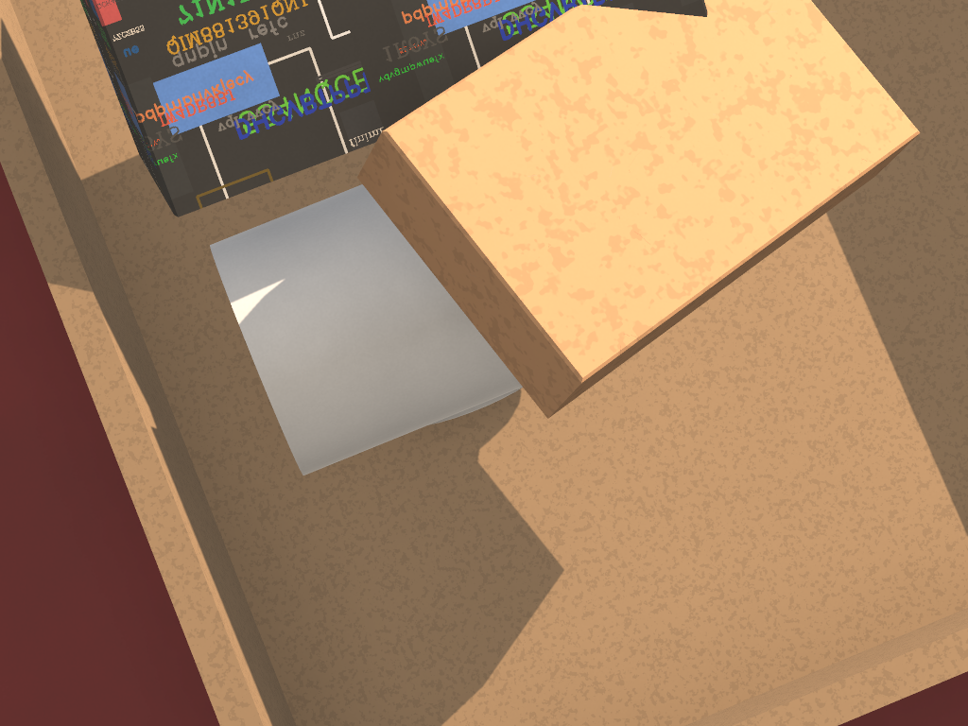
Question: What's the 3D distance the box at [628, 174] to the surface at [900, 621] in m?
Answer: 0.198

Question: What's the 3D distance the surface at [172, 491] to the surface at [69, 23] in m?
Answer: 0.203

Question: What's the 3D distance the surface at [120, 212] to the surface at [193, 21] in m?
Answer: 0.156

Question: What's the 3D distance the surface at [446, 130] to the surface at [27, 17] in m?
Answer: 0.213

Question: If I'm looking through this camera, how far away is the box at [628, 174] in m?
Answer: 0.629

